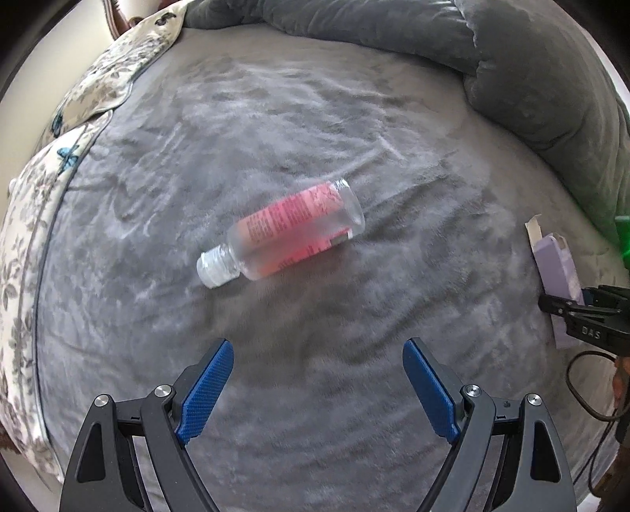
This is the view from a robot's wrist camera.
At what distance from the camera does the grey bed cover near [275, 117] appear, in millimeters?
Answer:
~232 mm
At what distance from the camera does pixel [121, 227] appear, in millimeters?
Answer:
~203 mm
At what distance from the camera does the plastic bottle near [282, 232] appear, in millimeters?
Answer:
~151 mm
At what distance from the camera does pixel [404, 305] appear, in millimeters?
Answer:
~176 mm
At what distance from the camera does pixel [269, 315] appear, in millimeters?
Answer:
~176 mm
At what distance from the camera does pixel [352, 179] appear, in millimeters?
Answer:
~205 mm
